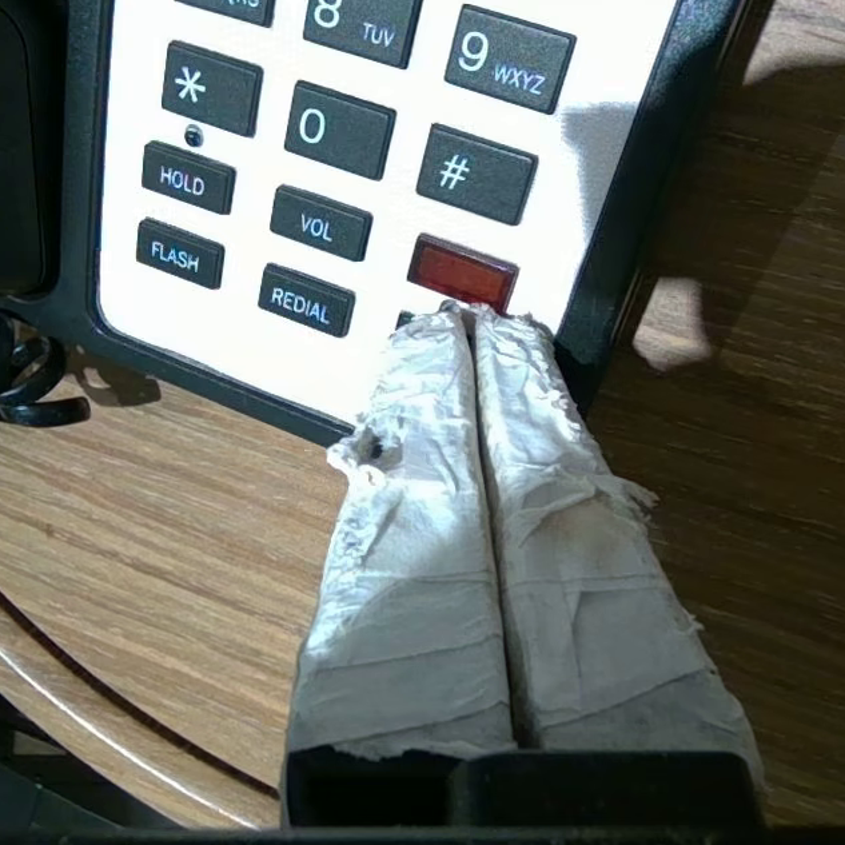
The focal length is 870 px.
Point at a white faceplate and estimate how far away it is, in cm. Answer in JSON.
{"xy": [399, 96], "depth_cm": 11.7}
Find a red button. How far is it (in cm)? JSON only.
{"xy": [462, 274], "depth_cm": 12.5}
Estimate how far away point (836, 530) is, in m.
0.14
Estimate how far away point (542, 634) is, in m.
0.08
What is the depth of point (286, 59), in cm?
11.9
